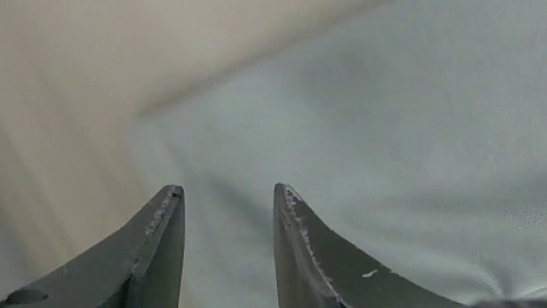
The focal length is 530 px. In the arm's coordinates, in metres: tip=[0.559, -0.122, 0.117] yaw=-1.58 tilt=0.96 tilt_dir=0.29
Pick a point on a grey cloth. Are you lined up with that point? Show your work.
Grey cloth: pixel (461, 129)
Where the gripper would land if it went straight down: (304, 179)
Error right in the image ≈ 0.062 m
Error up in the image ≈ 0.022 m
Image right, in the arm's axes = (cos(yaw), sin(yaw)) = (cos(-1.58), sin(-1.58)) = (-0.009, -1.000)
Image up, in the arm's axes = (-sin(yaw), cos(yaw)) = (1.000, -0.009)
Move = error right × image right + error up × image up = 0.062 × (-0.009, -1.000) + 0.022 × (1.000, -0.009) = (0.021, -0.062) m
New position = tip + move = (0.559, -0.122) + (0.021, -0.062) = (0.580, -0.184) m
Length of the move = √(0.021² + (-0.062)²) = 0.065 m
Lined up (within 0.02 m)? 0.065 ≥ 0.02, so no
